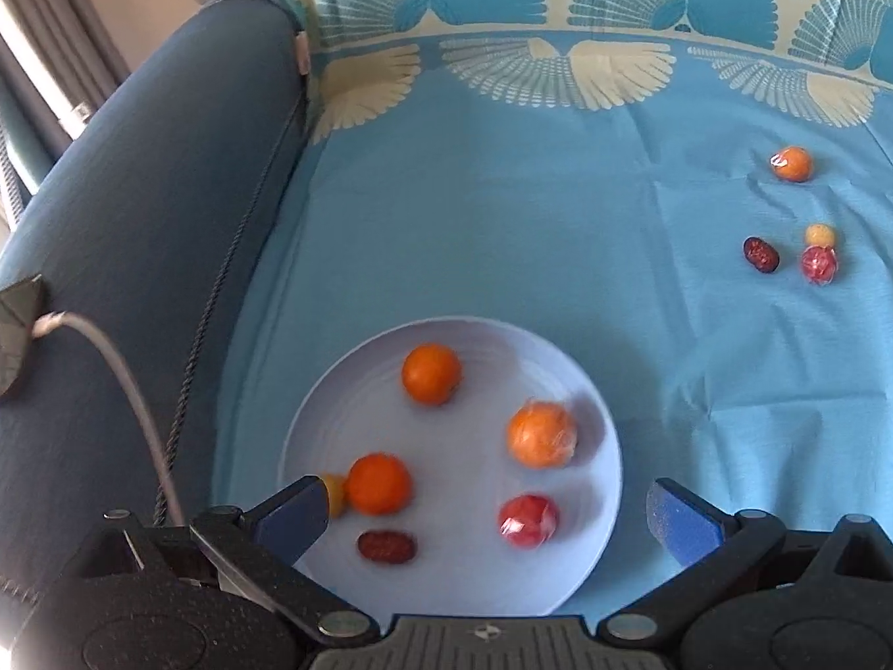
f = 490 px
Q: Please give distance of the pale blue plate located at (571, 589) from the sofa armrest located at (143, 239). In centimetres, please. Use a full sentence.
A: As the crow flies, the pale blue plate to the sofa armrest is 34.2 centimeters.
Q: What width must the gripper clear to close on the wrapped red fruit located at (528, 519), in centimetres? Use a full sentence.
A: For the wrapped red fruit located at (528, 519), the width is 3.3 centimeters.
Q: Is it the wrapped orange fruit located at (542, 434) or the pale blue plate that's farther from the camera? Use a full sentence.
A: For the wrapped orange fruit located at (542, 434) versus the pale blue plate, the deeper object is the wrapped orange fruit.
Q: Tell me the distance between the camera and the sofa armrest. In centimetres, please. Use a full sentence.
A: In camera coordinates, the sofa armrest has a depth of 26.3 centimeters.
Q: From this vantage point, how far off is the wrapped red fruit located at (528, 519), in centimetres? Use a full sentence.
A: The z-distance from the camera to the wrapped red fruit located at (528, 519) is 25.1 centimeters.
